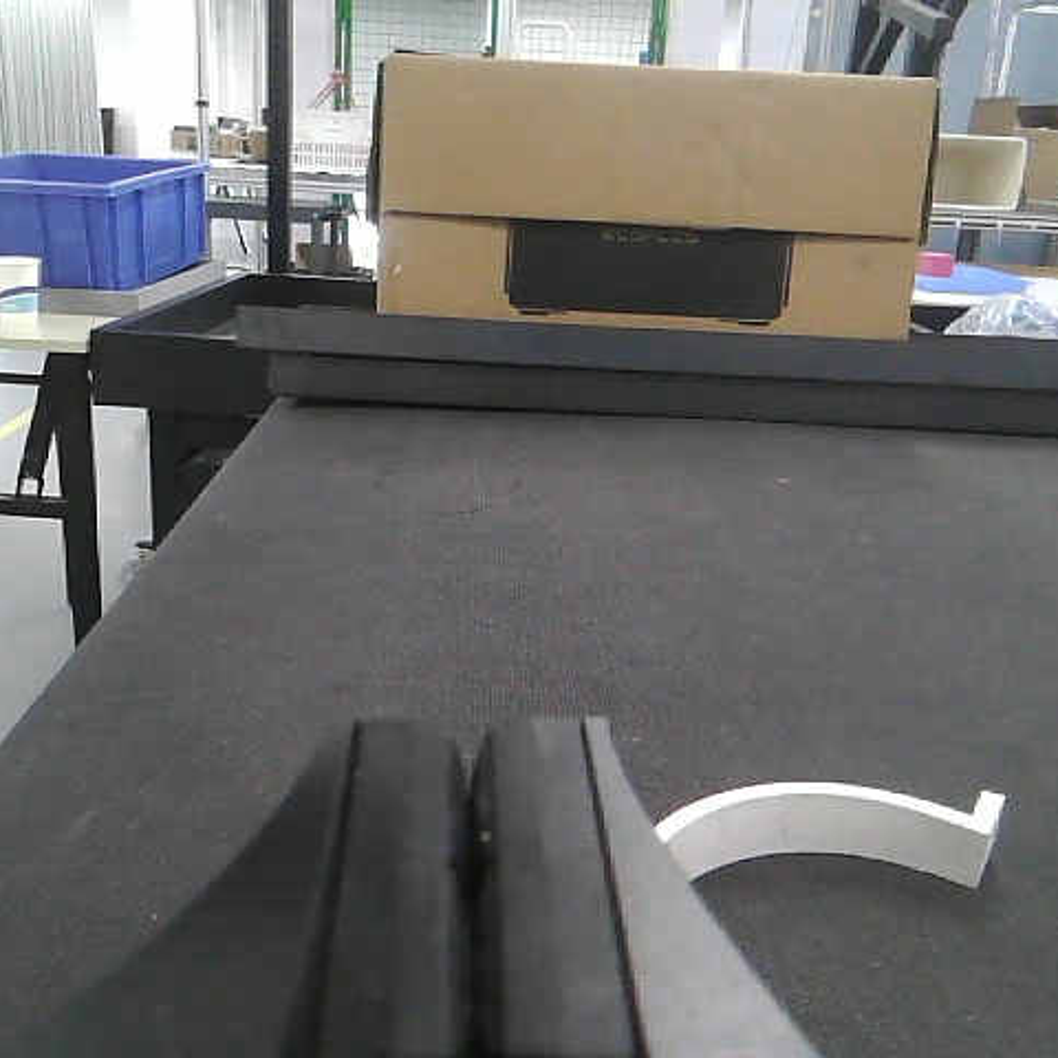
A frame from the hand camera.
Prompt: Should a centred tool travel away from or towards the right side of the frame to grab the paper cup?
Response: away from

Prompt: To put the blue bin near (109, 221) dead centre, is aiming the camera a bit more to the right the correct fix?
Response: no

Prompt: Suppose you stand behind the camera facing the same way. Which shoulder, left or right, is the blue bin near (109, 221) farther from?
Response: right

